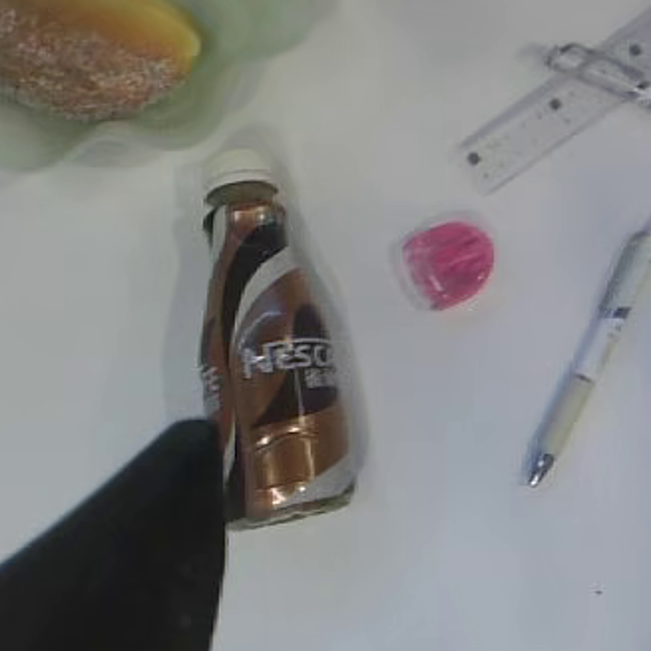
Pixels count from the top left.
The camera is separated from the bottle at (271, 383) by 40.3 centimetres.
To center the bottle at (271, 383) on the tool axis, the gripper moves 7.6 centimetres left and 13.0 centimetres down.
